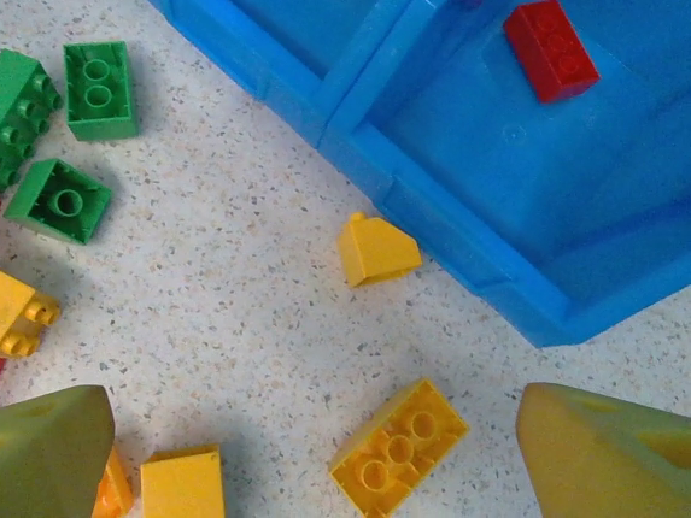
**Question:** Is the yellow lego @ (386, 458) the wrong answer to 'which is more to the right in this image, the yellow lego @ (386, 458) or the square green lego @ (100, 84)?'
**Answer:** No

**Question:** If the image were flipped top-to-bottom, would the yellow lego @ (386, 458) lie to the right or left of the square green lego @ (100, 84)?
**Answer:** Right

